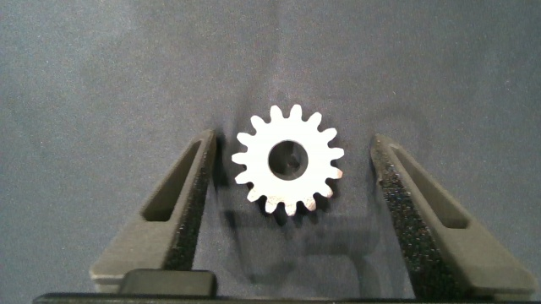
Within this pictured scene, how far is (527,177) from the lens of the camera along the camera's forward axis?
12.9 cm

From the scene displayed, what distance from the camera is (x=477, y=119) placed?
0.127m

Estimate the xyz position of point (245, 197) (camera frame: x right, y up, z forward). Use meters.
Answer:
(-0.011, -0.021, 0.126)

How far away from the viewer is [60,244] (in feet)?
0.410

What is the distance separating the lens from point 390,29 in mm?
124

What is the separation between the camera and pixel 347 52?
0.124 metres

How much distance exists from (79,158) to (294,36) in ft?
0.367

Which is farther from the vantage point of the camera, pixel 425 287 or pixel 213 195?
pixel 213 195

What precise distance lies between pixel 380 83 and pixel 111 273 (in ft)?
0.402

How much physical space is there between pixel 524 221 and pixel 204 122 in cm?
15.8

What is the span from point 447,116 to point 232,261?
12.1cm

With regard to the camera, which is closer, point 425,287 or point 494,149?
point 425,287

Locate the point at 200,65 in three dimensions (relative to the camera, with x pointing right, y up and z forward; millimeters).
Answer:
(-31, 39, 123)

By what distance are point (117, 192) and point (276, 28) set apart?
0.104 metres

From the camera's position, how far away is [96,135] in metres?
0.123

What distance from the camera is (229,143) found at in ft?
0.409

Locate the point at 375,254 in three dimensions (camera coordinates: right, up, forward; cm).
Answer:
(5.0, -4.9, 12.9)

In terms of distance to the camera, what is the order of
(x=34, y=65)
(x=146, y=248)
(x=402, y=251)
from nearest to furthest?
(x=146, y=248)
(x=402, y=251)
(x=34, y=65)

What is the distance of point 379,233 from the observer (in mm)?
129

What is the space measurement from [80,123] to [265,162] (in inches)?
3.43

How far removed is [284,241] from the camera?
0.128 metres

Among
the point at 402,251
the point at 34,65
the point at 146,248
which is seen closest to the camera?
the point at 146,248

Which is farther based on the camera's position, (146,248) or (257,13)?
(257,13)
